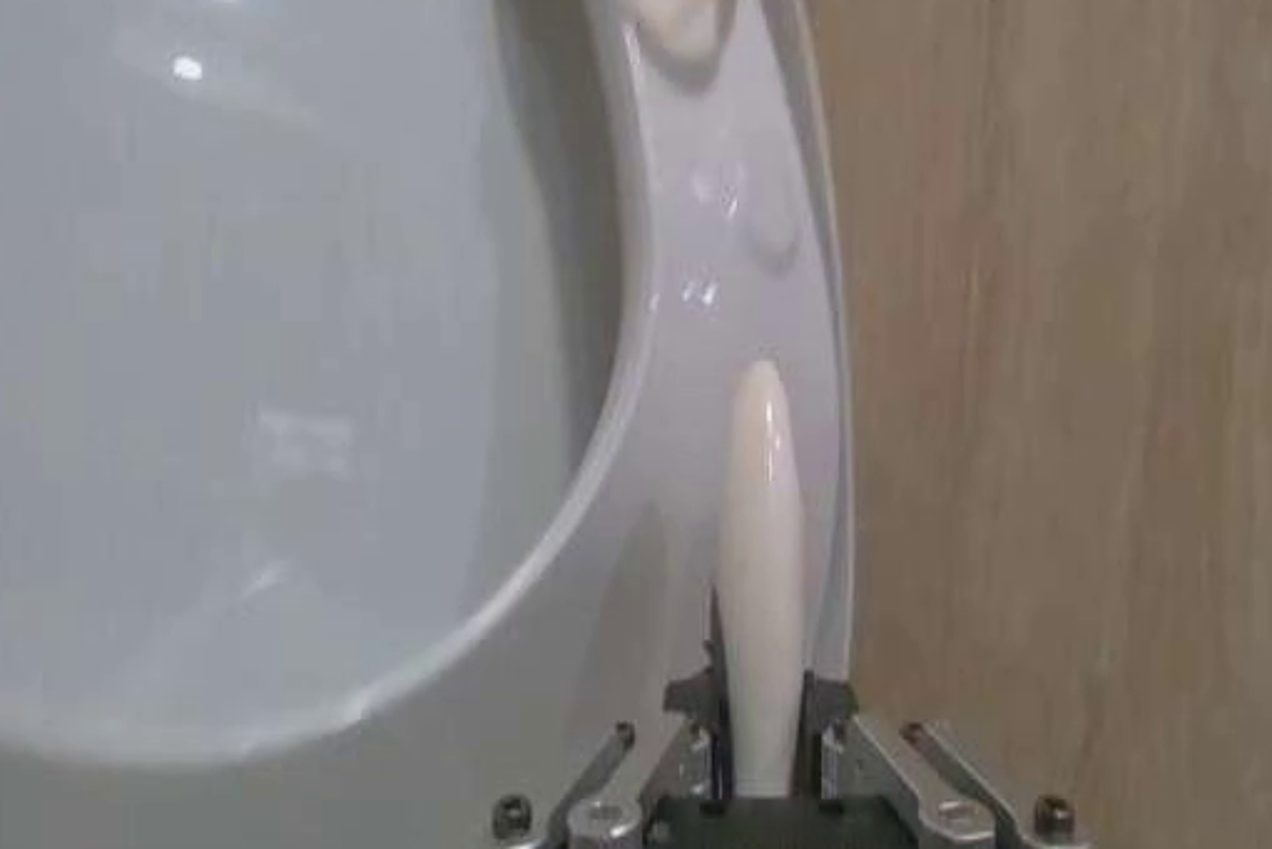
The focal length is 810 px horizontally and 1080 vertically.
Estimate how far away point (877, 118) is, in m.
0.611
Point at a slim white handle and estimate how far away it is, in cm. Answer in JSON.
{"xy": [762, 539], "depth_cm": 16.9}
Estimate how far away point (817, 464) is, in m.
0.283
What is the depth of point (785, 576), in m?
0.169
